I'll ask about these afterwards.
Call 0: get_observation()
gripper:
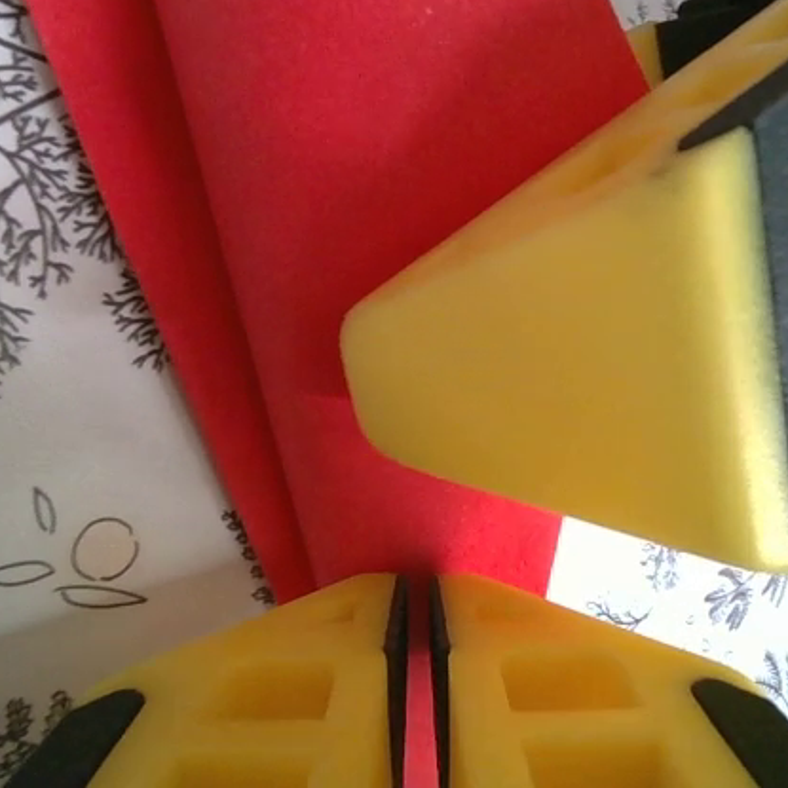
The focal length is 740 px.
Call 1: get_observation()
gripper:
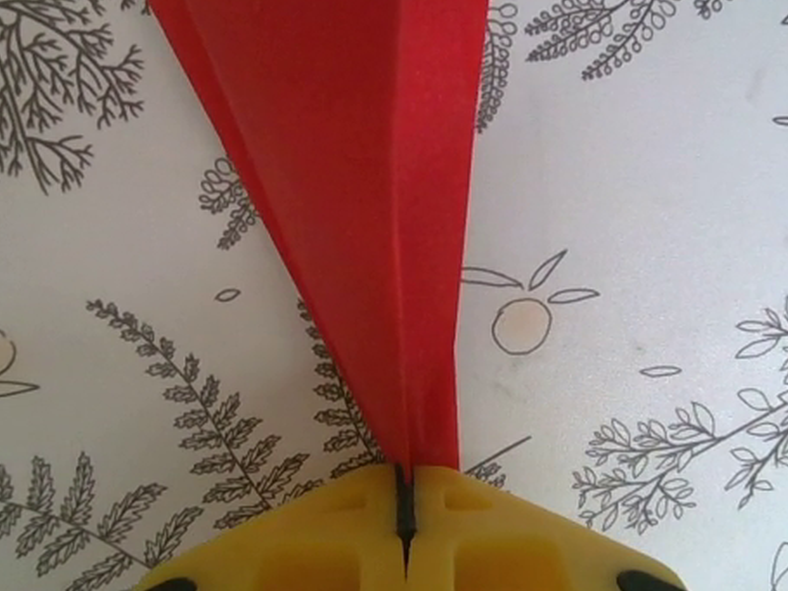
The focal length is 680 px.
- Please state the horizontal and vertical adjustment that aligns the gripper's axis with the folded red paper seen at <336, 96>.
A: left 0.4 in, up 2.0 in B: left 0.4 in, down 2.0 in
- A: left 0.4 in, up 2.0 in
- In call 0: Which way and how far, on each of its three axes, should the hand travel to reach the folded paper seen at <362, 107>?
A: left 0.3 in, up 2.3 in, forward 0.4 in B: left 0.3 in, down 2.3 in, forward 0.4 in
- A: left 0.3 in, up 2.3 in, forward 0.4 in
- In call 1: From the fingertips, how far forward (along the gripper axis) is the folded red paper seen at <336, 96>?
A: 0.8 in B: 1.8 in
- A: 0.8 in
